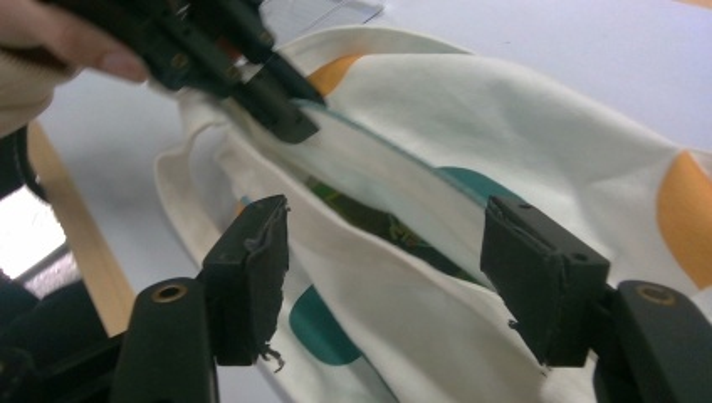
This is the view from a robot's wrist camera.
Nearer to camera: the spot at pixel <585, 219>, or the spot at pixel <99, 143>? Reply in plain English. Going with the spot at pixel <585, 219>.
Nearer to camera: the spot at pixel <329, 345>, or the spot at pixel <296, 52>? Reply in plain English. Going with the spot at pixel <329, 345>.
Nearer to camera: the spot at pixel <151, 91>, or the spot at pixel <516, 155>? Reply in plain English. Going with the spot at pixel <516, 155>.
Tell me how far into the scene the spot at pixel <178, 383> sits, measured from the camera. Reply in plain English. Somewhere near 0.049 meters.
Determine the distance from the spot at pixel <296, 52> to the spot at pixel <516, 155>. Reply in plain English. Approximately 0.156 meters.
